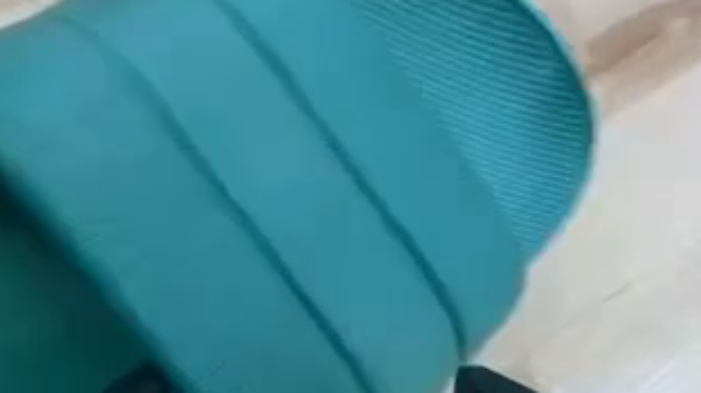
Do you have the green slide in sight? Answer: yes
